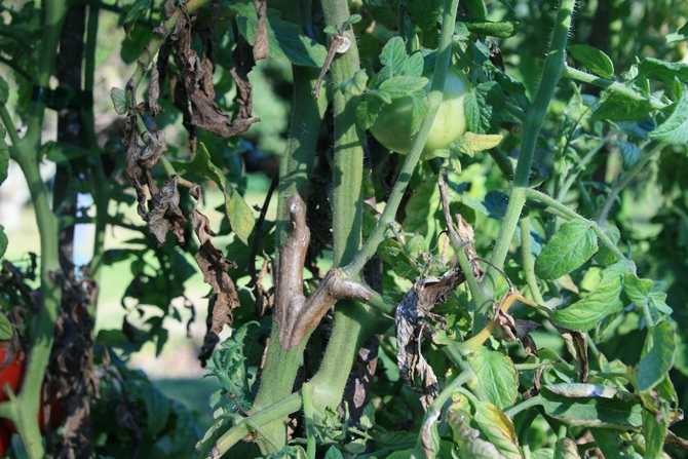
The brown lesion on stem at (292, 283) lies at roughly 62.2 centimeters from the camera.
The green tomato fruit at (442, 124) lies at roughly 58.7 centimeters from the camera.
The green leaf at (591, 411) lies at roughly 55.7 centimeters from the camera.
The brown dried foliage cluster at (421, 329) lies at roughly 54.8 centimeters from the camera.
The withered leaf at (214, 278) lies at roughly 63.5 centimeters from the camera.
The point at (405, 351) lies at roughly 55.5 centimeters from the camera.
